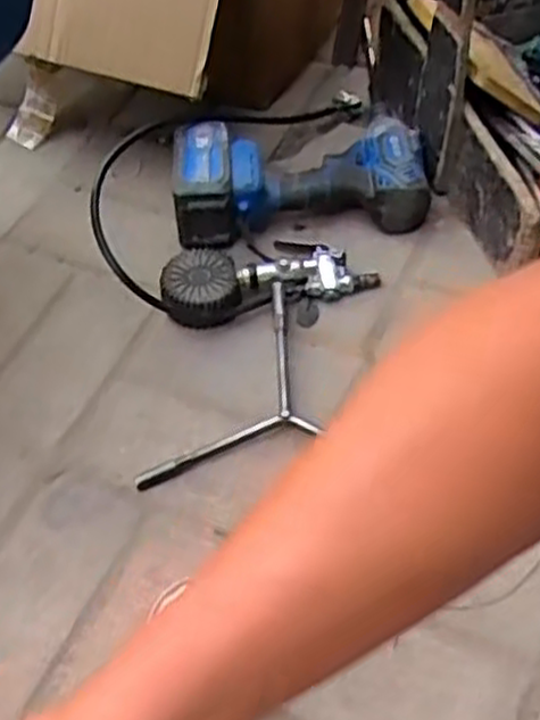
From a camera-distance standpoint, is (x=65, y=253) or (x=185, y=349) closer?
(x=185, y=349)

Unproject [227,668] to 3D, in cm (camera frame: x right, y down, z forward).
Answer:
(-1.4, 10.2, 27.9)

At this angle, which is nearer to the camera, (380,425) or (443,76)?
(380,425)

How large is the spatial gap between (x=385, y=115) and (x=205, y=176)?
0.21m

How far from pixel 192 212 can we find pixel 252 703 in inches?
22.50

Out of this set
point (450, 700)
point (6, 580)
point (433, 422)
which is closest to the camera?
point (433, 422)

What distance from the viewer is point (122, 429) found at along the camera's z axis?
0.71 metres

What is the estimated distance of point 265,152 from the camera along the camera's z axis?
915 mm

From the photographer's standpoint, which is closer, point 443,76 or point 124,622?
point 124,622

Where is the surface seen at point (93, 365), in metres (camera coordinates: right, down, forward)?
(-0.160, 0.005, 0.757)

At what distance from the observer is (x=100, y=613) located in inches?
24.26

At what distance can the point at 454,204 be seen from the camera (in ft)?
2.76

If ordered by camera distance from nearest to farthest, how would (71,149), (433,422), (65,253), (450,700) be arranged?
(433,422)
(450,700)
(65,253)
(71,149)

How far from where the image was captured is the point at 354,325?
2.518 ft

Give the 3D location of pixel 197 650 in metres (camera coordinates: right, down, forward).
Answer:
(-0.024, 0.096, 0.278)

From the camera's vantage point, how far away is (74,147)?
3.117 ft

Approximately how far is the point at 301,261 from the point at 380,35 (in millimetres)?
313

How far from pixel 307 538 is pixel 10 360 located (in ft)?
1.78

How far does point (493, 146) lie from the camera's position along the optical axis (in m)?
0.75

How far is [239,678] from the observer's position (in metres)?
0.28

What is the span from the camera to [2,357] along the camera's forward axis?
761 millimetres

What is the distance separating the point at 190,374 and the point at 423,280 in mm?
235

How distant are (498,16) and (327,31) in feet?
0.66
